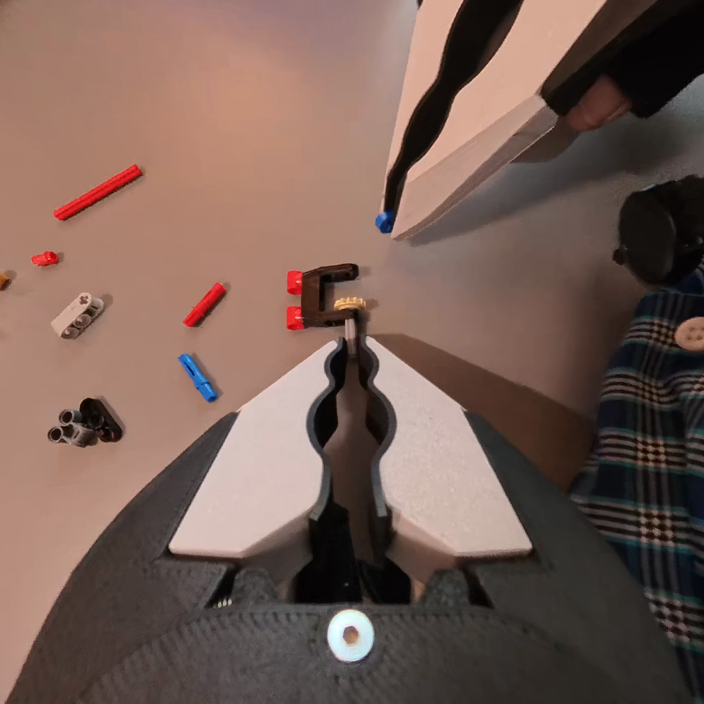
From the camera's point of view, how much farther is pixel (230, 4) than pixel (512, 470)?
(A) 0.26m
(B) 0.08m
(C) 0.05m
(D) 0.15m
D

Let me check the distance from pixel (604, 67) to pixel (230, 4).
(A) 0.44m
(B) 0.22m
B

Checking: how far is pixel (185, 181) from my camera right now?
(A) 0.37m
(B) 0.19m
B

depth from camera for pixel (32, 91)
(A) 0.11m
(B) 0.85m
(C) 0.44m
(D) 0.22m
D

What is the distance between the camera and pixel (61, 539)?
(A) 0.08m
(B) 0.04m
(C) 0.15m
C

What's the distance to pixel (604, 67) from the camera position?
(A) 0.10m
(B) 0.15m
A

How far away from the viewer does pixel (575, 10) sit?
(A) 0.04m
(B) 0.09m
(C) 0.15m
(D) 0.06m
B

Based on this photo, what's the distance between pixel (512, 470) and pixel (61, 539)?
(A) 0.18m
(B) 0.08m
A

